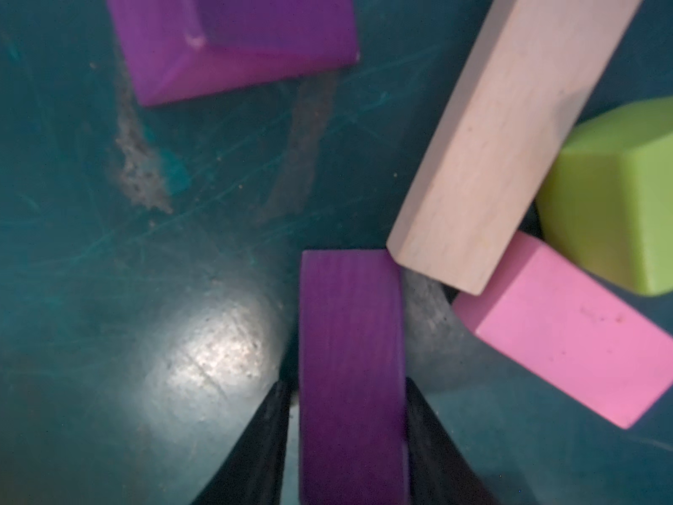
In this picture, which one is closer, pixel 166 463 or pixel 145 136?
pixel 145 136

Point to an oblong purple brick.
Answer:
(353,332)

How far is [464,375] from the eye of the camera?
9.9cm

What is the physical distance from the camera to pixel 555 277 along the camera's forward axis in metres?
0.072

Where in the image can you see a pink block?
(566, 332)

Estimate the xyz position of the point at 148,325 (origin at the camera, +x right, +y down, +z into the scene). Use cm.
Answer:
(-5.8, 2.1, 8.9)

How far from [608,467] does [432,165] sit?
5.33 inches

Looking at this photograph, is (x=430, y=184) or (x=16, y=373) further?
(x=16, y=373)

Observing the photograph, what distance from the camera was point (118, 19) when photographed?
0.063 m

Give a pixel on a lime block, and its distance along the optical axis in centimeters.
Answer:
[650, 198], 5.3 centimeters

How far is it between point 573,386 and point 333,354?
0.226ft

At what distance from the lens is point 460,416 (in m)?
0.103

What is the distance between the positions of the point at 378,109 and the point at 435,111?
1.5 centimetres

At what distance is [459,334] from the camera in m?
0.094

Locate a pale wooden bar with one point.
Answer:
(501,132)

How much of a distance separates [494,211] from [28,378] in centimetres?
14.7

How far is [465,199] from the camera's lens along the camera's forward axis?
0.066 metres

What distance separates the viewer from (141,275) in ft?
0.276

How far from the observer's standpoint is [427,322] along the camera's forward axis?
9.2 cm

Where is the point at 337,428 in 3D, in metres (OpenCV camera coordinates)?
(0.000, 0.045, 0.081)

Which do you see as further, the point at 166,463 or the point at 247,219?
the point at 166,463
